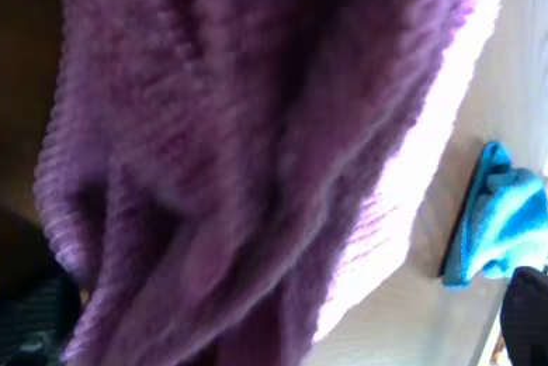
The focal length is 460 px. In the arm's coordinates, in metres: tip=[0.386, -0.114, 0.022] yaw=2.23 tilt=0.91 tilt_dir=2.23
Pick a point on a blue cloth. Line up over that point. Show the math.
Blue cloth: pixel (503, 231)
Spot straight below the gripper: (160, 215)
Error right in the image ~ 0.288 m
Error up in the image ~ -0.167 m
Image right, in the arm's axes = (cos(yaw), sin(yaw)) = (cos(2.23), sin(2.23)) = (-0.612, 0.790)
Image up, in the arm's axes = (-sin(yaw), cos(yaw)) = (-0.790, -0.612)
Move = error right * image right + error up * image up = 0.288 * (-0.612, 0.790) + (-0.167) * (-0.790, -0.612) = (-0.044, 0.330) m
New position = tip + move = (0.386, -0.114) + (-0.044, 0.330) = (0.342, 0.216) m
Length of the move = sqrt((-0.044)**2 + 0.330**2) = 0.333 m
Lined up to begin with (within 0.02 m)? 0.333 >= 0.02, so no
